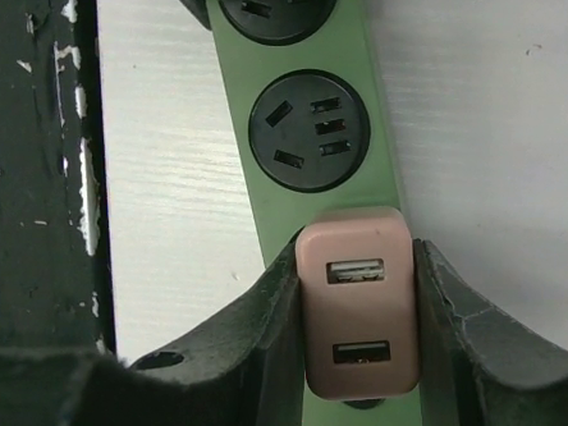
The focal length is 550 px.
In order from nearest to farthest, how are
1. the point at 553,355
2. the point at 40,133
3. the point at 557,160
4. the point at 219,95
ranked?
the point at 553,355, the point at 557,160, the point at 219,95, the point at 40,133

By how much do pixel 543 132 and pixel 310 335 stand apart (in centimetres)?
11.8

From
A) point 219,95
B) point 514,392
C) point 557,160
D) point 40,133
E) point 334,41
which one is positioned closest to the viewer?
point 514,392

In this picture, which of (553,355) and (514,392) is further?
(553,355)

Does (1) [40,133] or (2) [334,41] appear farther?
(1) [40,133]

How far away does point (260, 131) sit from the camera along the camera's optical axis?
0.169m

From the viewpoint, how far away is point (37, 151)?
234 millimetres

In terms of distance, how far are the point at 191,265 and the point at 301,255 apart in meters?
0.117

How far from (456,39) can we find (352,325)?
115 mm

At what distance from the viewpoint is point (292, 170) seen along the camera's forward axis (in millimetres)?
168

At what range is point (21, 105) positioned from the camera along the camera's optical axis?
0.231 metres

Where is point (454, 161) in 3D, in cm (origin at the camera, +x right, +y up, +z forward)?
(6.2, 1.8, 19.4)

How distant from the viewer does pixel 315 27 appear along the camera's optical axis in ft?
0.526

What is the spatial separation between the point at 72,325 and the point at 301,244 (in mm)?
162

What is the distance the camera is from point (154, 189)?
0.226m

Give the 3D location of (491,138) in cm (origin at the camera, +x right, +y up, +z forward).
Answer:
(7.4, 2.6, 18.9)

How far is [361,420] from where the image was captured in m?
0.176

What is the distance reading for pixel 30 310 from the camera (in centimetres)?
25.2

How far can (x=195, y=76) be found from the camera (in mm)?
211

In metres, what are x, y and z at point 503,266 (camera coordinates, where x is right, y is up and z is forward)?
(0.082, -0.020, 0.198)

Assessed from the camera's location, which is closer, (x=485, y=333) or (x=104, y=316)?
(x=485, y=333)

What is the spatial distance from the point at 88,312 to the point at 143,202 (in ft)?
0.180

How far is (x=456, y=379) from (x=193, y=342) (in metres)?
0.040
